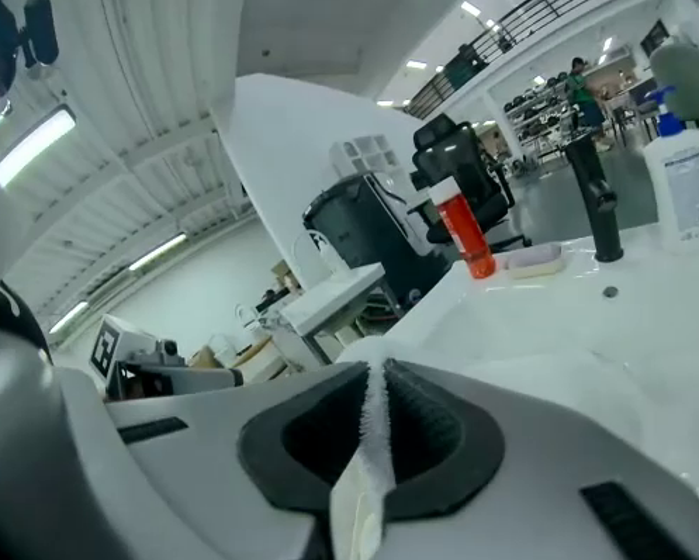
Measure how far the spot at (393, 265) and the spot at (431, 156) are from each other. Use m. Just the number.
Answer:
0.88
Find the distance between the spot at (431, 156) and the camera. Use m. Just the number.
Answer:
1.36
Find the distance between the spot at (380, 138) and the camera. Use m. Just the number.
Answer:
2.91
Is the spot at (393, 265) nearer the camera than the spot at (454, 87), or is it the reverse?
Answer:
spot at (393, 265)
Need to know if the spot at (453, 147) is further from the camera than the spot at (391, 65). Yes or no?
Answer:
no
